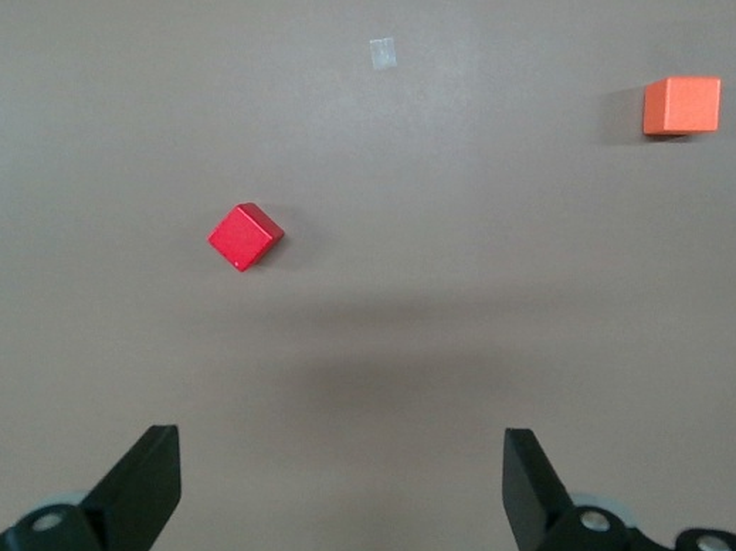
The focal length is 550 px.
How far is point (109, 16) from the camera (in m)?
0.561
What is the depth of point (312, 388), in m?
0.594
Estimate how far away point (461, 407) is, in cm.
59.0
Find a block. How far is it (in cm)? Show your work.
Position in the image: (247, 233)
Opposite edges: (224, 256), (266, 214)
Size in the image = √((266 − 224)² + (256 − 214)²) = 59 px
True size ≈ 5.9 cm
Depth = focal length × true size ÷ size in the image = 550 × 5.9 ÷ 59 = 55.0 cm
